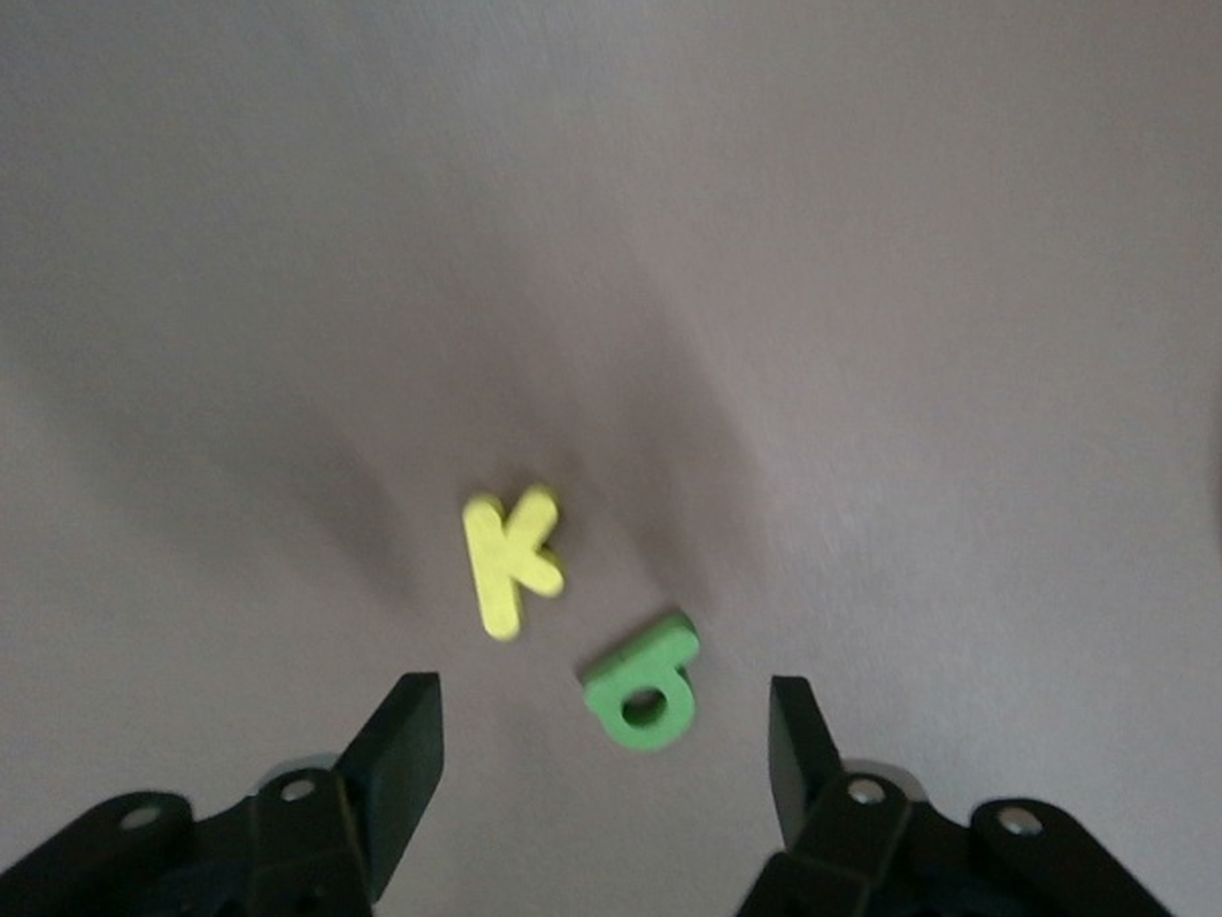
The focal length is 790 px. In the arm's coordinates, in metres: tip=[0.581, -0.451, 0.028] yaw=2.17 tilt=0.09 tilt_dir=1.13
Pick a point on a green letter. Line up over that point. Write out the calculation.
Green letter: pixel (643, 679)
Spot straight below the gripper: (605, 675)
Offset right in the picture ≈ 0.009 m
Offset up in the picture ≈ -0.001 m
Picture right, in the arm's axes = (cos(yaw), sin(yaw)) = (cos(2.17), sin(2.17)) = (-0.564, 0.826)
Picture up, in the arm's axes = (-sin(yaw), cos(yaw)) = (-0.826, -0.564)
Move = offset right × picture right + offset up × picture up = 0.009 × (-0.564, 0.826) + (-0.001) × (-0.826, -0.564) = (-0.004, 0.008) m
Goal = tip + move = (0.581, -0.451) + (-0.004, 0.008) = (0.577, -0.443) m
Length of the move = √((-0.004)² + 0.008²) = 0.009 m
Already lined up (within 0.02 m)? 0.009 < 0.02, so yes
